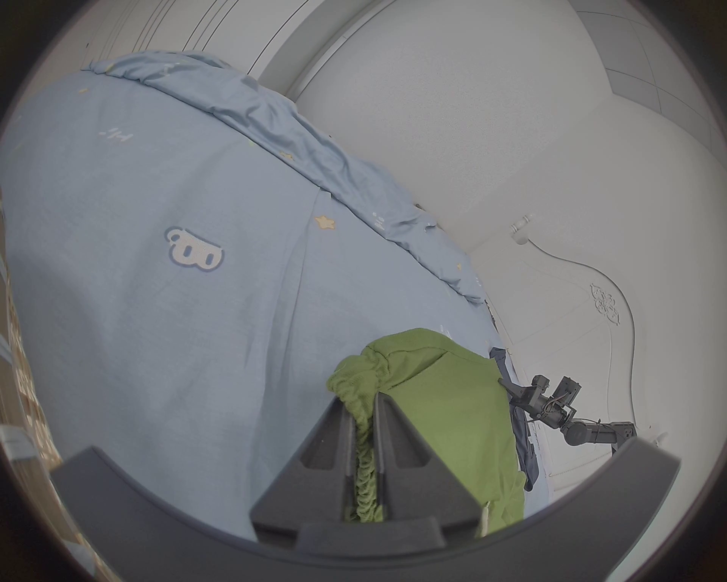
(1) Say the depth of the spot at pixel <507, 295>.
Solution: Around 37.4 inches.
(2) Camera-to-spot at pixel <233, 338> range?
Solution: Around 4.5 inches.
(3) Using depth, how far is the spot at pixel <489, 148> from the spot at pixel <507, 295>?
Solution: Somewhere around 44.1 inches.
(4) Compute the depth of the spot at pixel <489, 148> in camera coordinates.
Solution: 43.9 inches, roughly.
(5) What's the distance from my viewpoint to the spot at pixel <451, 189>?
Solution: About 54.2 inches from the camera.
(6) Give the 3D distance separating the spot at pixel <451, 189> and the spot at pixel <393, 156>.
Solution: The distance is about 21.3 inches.
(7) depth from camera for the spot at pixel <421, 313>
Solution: That's 13.5 inches.
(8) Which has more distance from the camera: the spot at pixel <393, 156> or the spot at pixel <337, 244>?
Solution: The spot at pixel <393, 156> lies farther out.
